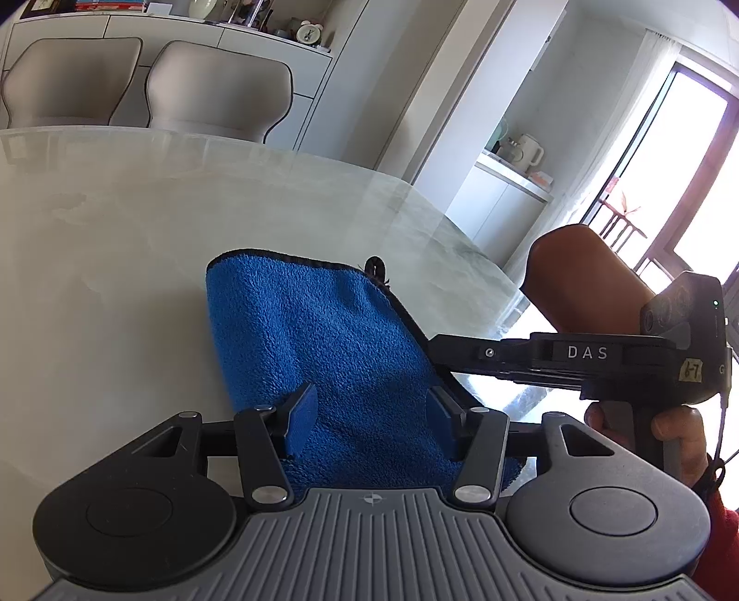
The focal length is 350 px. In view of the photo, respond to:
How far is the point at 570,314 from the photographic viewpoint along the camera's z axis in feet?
2.40

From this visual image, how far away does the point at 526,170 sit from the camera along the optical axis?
2036mm

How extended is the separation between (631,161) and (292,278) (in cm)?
244.8

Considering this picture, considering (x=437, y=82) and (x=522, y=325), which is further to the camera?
(x=437, y=82)

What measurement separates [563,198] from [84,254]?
2.30 metres

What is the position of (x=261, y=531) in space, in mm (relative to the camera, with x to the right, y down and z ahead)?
(-20, 39, 51)

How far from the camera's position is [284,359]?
0.524ft

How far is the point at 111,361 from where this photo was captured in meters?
0.14

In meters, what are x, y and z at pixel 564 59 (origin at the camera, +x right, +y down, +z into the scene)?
(1.378, -1.795, 1.650)

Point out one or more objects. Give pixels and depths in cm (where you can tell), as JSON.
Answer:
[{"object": "bright window", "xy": [683, 162]}, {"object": "pale marble-look table", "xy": [138, 222], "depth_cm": 22.8}, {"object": "cream kettle", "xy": [527, 150], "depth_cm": 194.1}, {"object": "blue towel", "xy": [323, 342], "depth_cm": 17.9}]

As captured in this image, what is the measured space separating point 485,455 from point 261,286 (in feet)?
0.51

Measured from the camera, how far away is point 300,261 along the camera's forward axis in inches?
8.96

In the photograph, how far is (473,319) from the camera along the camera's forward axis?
34.2cm

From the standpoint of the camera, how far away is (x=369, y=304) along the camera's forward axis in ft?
0.77

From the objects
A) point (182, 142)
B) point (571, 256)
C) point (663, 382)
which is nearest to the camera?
point (663, 382)

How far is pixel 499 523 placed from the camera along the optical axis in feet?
0.17

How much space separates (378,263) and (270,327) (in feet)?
0.52

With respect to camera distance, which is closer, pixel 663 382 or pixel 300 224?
pixel 663 382
